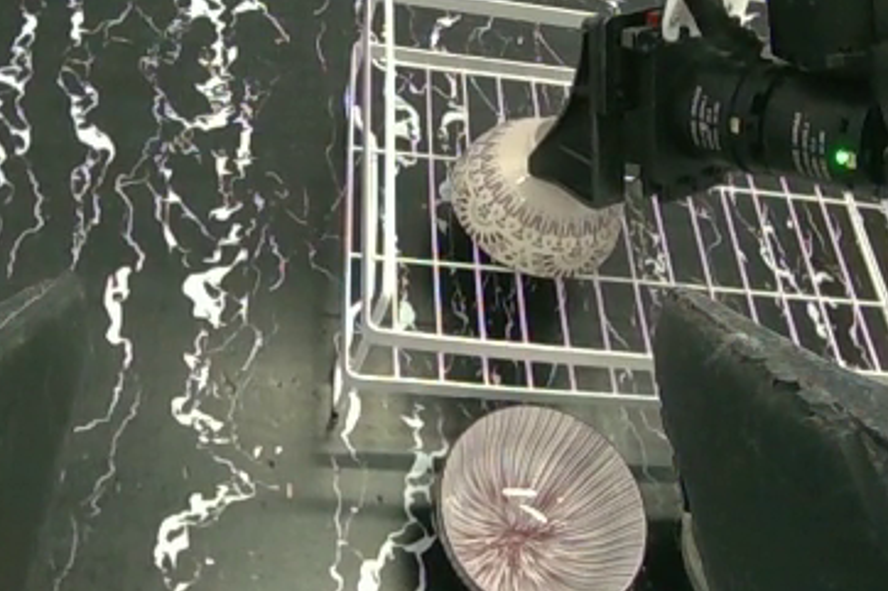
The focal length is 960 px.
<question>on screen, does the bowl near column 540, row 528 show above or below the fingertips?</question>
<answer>below</answer>
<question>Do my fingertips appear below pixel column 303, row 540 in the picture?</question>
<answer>no</answer>
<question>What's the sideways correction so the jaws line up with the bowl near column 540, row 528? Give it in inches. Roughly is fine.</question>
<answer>right by 4 in</answer>
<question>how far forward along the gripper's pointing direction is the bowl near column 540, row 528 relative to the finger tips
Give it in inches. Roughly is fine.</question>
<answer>4 in</answer>
